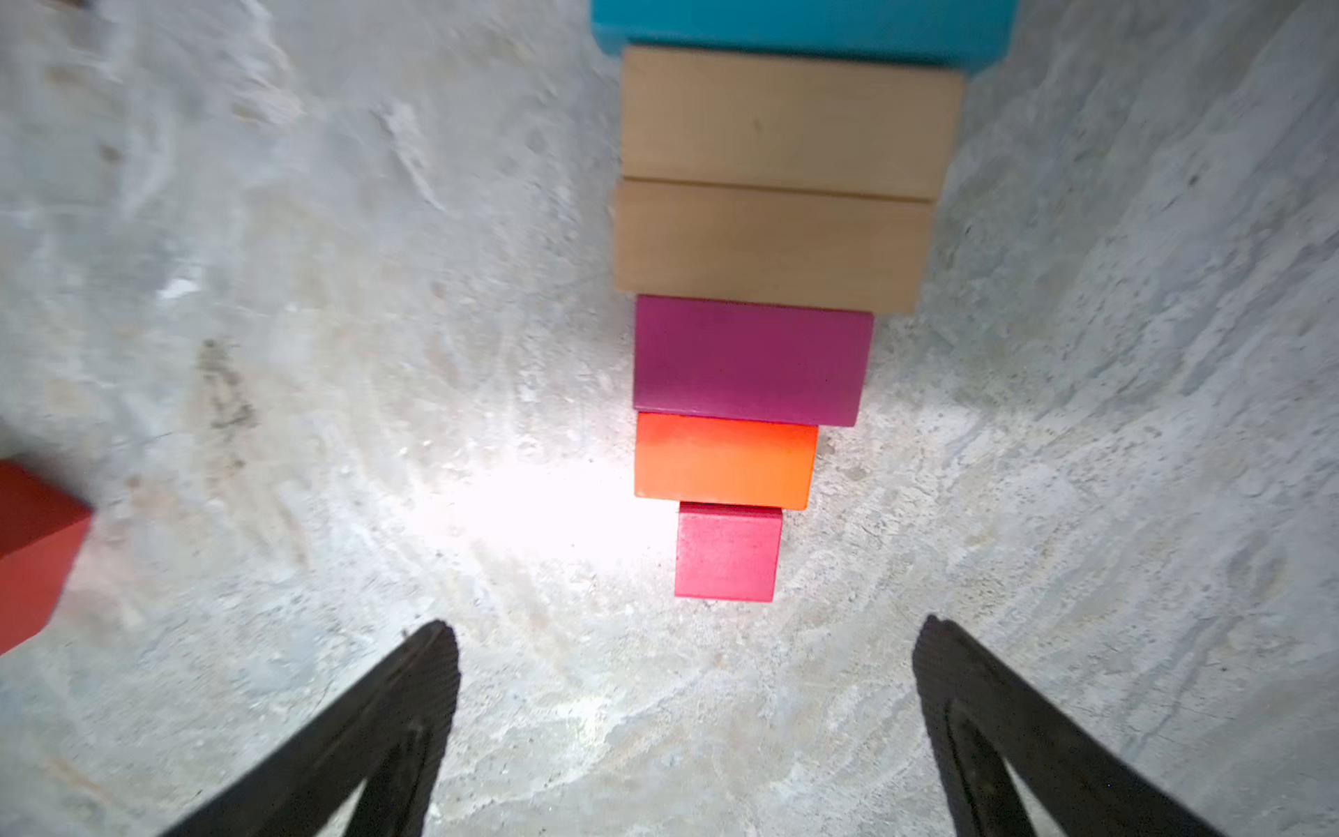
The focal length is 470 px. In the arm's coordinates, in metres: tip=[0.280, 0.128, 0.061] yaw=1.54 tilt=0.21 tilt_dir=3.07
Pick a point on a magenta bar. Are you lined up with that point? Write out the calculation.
Magenta bar: pixel (727, 358)
Going straight down, the gripper lands at: (682, 549)
Error right in the picture ≈ 0.011 m
Error up in the picture ≈ 0.055 m
Picture right, in the arm's axes = (cos(yaw), sin(yaw)) = (cos(1.54), sin(1.54)) = (0.031, 1.000)
Picture up, in the arm's axes = (-sin(yaw), cos(yaw)) = (-1.000, 0.031)
Move = error right × picture right + error up × picture up = 0.011 × (0.031, 1.000) + 0.055 × (-1.000, 0.031) = (-0.055, 0.013) m
Target = tip + move = (0.280, 0.128) + (-0.055, 0.013) = (0.225, 0.141) m
Distance to move = √((-0.055)² + 0.013²) = 0.057 m
Lined up (within 0.02 m)? 0.057 ≥ 0.02, so no
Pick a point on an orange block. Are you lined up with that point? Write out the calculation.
Orange block: pixel (704, 460)
Going straight down, the gripper lands at: (682, 549)
Error right in the picture ≈ 0.005 m
Error up in the picture ≈ 0.028 m
Picture right, in the arm's axes = (cos(yaw), sin(yaw)) = (cos(1.54), sin(1.54)) = (0.031, 1.000)
Picture up, in the arm's axes = (-sin(yaw), cos(yaw)) = (-1.000, 0.031)
Move = error right × picture right + error up × picture up = 0.005 × (0.031, 1.000) + 0.028 × (-1.000, 0.031) = (-0.028, 0.006) m
Target = tip + move = (0.280, 0.128) + (-0.028, 0.006) = (0.252, 0.134) m
Distance to move = √((-0.028)² + 0.006²) = 0.029 m
Lined up (within 0.02 m)? 0.029 ≥ 0.02, so no
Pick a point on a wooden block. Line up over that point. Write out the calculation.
Wooden block: pixel (727, 117)
Going straight down, the gripper lands at: (682, 549)
Error right in the picture ≈ 0.009 m
Error up in the picture ≈ 0.107 m
Picture right, in the arm's axes = (cos(yaw), sin(yaw)) = (cos(1.54), sin(1.54)) = (0.031, 1.000)
Picture up, in the arm's axes = (-sin(yaw), cos(yaw)) = (-1.000, 0.031)
Move = error right × picture right + error up × picture up = 0.009 × (0.031, 1.000) + 0.107 × (-1.000, 0.031) = (-0.107, 0.012) m
Target = tip + move = (0.280, 0.128) + (-0.107, 0.012) = (0.173, 0.140) m
Distance to move = √((-0.107)² + 0.012²) = 0.108 m
Lined up before moving (within 0.02 m)? 0.108 ≥ 0.02, so no
